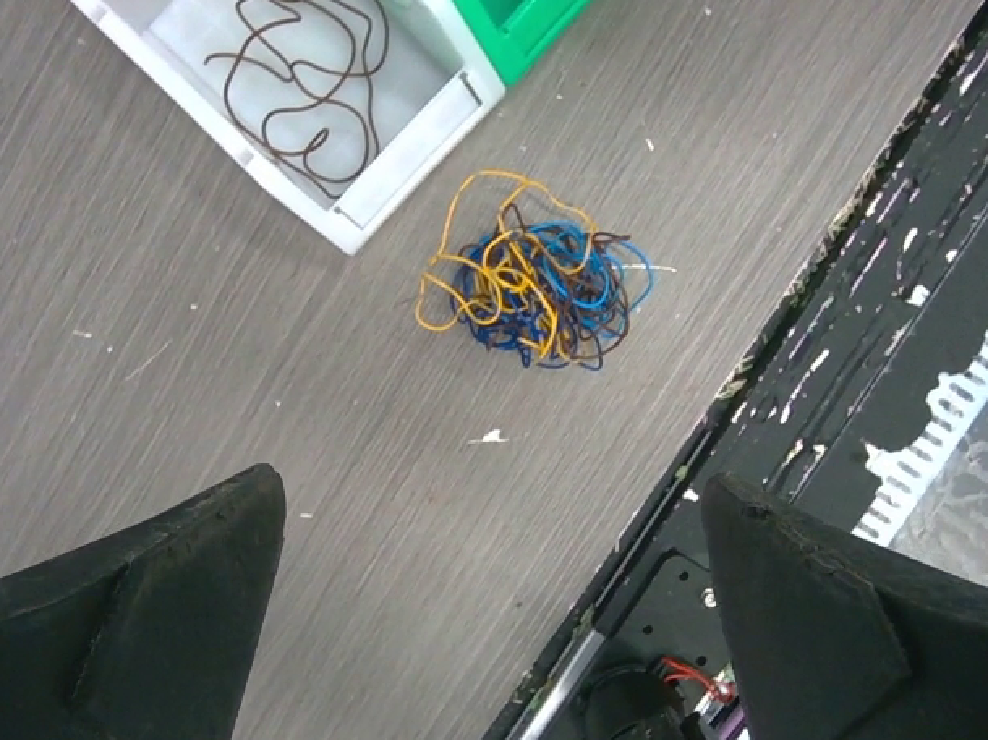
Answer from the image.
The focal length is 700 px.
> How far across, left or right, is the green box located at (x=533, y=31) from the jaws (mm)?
Right 19 mm
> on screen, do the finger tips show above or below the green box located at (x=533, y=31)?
Below
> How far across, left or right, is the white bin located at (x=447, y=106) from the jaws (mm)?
Left 25 mm
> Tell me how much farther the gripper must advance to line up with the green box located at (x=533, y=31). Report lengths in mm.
282 mm
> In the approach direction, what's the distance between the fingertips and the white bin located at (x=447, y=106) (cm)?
25.6 cm
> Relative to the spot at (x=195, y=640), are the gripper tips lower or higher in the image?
Higher
